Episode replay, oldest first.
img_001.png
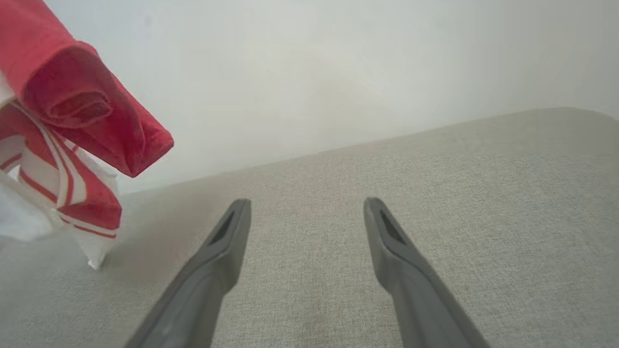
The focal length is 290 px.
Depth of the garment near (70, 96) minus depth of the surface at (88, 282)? -11.6 cm
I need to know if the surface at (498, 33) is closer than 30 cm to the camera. No
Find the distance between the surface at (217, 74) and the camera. 52.2 cm
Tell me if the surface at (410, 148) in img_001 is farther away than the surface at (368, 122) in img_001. No
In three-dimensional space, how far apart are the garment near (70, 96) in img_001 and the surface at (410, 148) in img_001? 33.1 cm
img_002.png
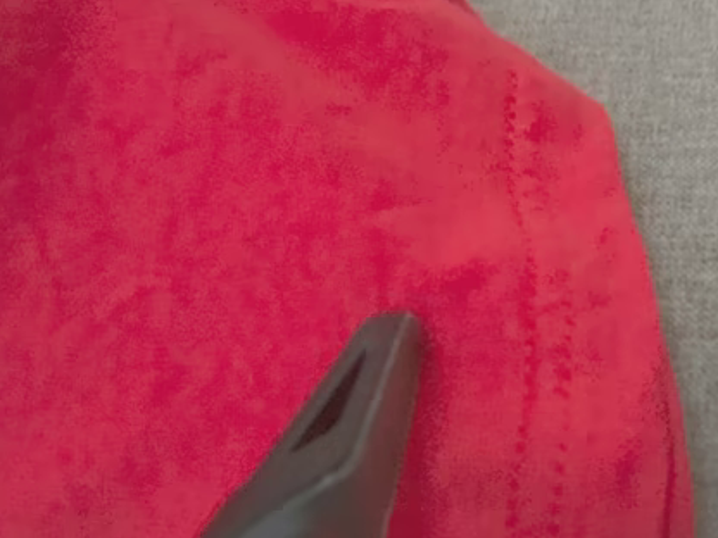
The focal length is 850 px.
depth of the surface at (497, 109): 12.1 cm
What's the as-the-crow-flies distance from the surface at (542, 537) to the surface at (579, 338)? 2.4 cm
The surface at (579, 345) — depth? 10.1 cm
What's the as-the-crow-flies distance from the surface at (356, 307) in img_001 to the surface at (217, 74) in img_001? 47.4 cm
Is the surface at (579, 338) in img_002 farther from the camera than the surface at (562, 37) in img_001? No
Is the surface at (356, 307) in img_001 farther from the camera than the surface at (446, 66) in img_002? Yes
